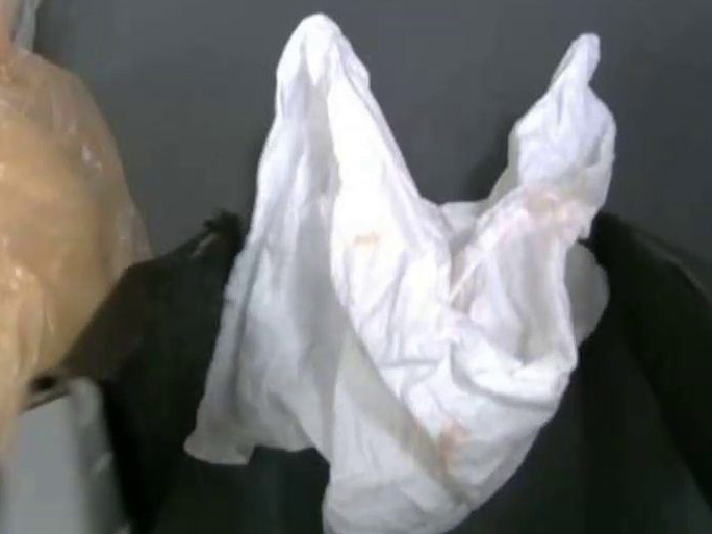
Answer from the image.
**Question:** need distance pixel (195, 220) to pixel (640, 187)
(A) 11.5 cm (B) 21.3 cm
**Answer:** A

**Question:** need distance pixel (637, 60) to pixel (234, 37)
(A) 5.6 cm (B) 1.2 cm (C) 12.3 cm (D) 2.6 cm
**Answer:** C

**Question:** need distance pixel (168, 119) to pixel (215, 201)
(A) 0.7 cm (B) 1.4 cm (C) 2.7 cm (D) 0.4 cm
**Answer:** C

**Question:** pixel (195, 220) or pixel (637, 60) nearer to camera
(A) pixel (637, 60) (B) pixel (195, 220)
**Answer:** B

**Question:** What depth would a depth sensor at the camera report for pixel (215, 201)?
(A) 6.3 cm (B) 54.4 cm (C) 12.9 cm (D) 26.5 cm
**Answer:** C

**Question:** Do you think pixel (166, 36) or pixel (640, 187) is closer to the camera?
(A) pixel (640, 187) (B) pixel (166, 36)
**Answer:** A

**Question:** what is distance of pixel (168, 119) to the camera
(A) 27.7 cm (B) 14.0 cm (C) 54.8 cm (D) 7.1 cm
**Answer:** B

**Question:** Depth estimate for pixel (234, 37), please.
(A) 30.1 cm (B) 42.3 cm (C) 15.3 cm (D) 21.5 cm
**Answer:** C

